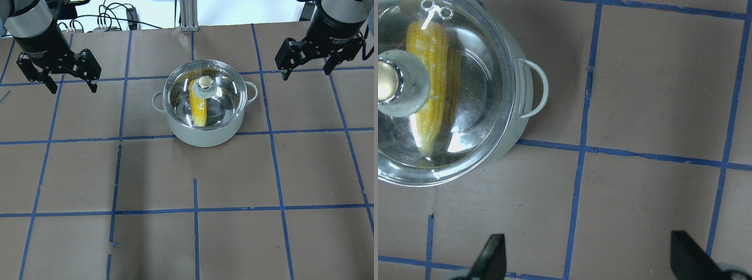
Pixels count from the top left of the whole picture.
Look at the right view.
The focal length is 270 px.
Prompt: Between the corn at x=435, y=99 and the spot at x=644, y=249, what's closest to the camera? Use a full sentence.
Response: Checking the corn at x=435, y=99 against the spot at x=644, y=249, the one with less depth is the corn at x=435, y=99.

Prompt: Estimate the true distance between the corn at x=435, y=99 and the lid at x=471, y=111. Reply in plain English.
Response: Straight-line distance, the corn at x=435, y=99 to the lid at x=471, y=111: 5.7 cm.

Prompt: Need depth of the lid at x=471, y=111 from the camera. Use a full sentence.
Response: Judging by eye, the lid at x=471, y=111 is 41.1 cm from the camera.

Prompt: Determine whether the spot at x=721, y=242 or the spot at x=419, y=163 is closer to the camera. Use a full sentence.
Response: For the spot at x=721, y=242 versus the spot at x=419, y=163, closer to the camera is the spot at x=419, y=163.

Prompt: Could you check if the spot at x=541, y=172 is closer to the camera than 26 cm?
Response: No

